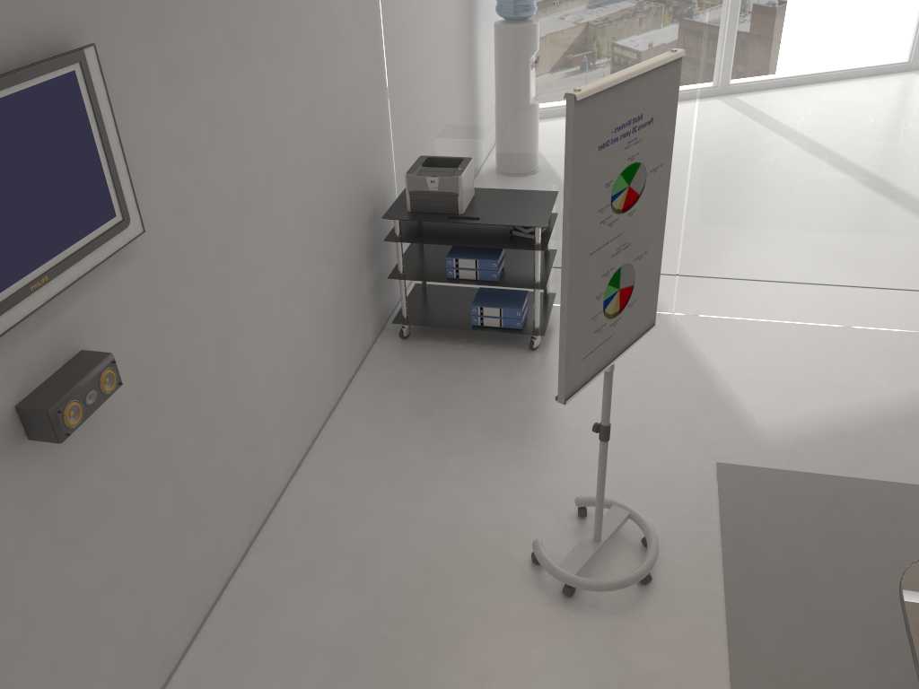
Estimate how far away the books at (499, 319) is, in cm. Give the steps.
Opposite edges: (471, 317), (526, 317)
True span: about 34.8 cm
Span in pixels = 526 - 471 = 55 px
Focal length: about 800 px
Depth = focal length * true span / span in pixels = 800 * 34.8 / 55 = 506.2 cm
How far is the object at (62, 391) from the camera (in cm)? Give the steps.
Opposite edges: (25, 433), (114, 357)
True span: about 34.2 cm
Span in pixels = sqrt((114 - 25)^2 + (433 - 357)^2) = 117 px
Depth = focal length * true span / span in pixels = 800 * 34.2 / 117 = 233.8 cm
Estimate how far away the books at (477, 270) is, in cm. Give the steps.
Opposite edges: (446, 267), (504, 267)
True span: about 35.9 cm
Span in pixels = 504 - 446 = 58 px
Depth = focal length * true span / span in pixels = 800 * 35.9 / 58 = 495.2 cm
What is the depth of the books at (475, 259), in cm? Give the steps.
Opposite edges: (446, 256), (503, 260)
True span: about 35.3 cm
Span in pixels = sqrt((503 - 446)^2 + (260 - 256)^2) = 57 px
Depth = focal length * true span / span in pixels = 800 * 35.3 / 57 = 495.4 cm
